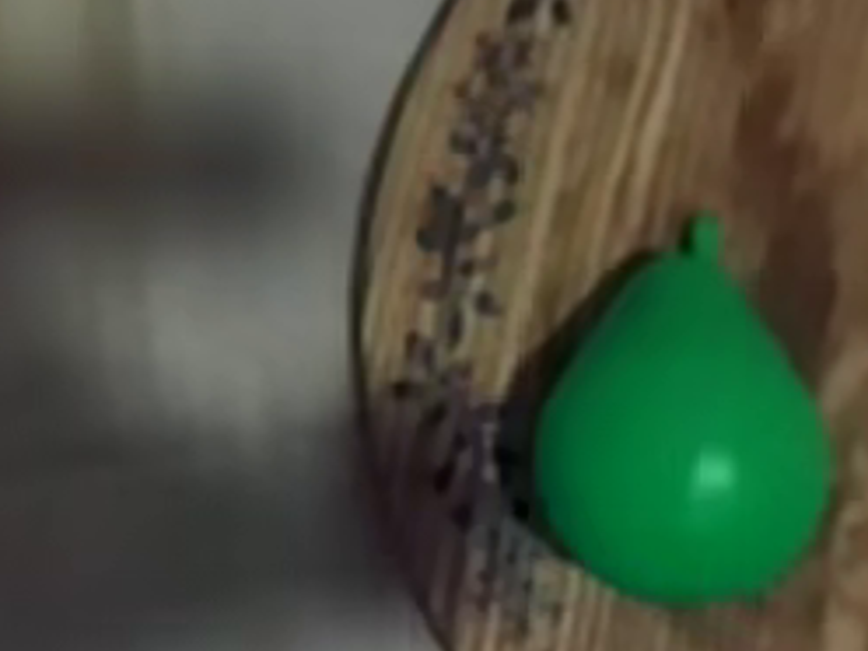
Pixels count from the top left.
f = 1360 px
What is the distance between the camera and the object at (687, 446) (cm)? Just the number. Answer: 32.0
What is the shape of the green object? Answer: It has a teardrop shape, with a broad rounded end tapering to a small nub.
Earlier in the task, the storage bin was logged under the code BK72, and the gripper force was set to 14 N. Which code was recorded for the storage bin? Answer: BK72
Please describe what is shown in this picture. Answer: A glossy green, teardrop-shaped object with a small nub at its narrow end rests on a wooden surface with a curved edge and a dark leafy pattern, beside a blurred grey background.
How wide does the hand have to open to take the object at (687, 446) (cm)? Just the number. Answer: 7.5
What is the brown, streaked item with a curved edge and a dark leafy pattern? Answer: It is a wooden or wood-patterned surface that appears to be round.
